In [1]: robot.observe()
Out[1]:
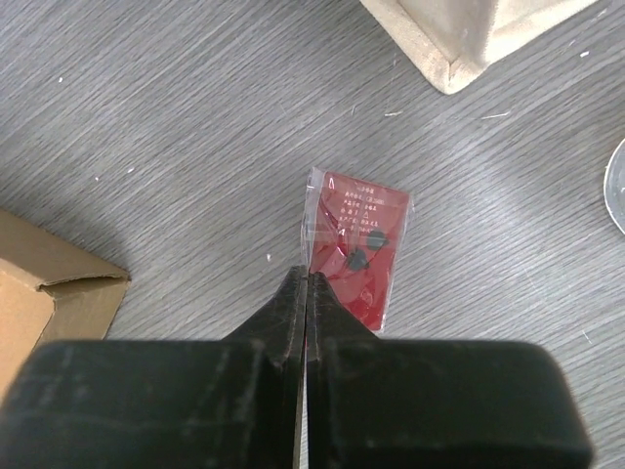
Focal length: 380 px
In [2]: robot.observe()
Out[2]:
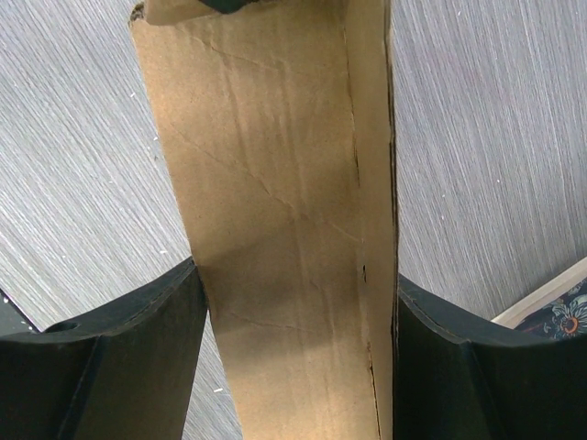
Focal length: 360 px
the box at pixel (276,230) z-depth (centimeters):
11.9
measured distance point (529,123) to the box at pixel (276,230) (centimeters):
32.2
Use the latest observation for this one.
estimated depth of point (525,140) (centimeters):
33.5
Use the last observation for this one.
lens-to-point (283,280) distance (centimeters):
12.6
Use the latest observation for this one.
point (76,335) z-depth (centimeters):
6.5
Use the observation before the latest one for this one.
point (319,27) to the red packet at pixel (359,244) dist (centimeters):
10.8
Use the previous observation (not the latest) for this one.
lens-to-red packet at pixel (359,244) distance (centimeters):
18.0
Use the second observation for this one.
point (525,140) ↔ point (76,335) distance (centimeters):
38.5
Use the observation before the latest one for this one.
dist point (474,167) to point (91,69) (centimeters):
20.8
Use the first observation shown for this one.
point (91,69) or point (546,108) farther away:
point (91,69)
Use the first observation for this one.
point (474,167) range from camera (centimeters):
18.2
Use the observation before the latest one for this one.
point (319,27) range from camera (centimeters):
18.6
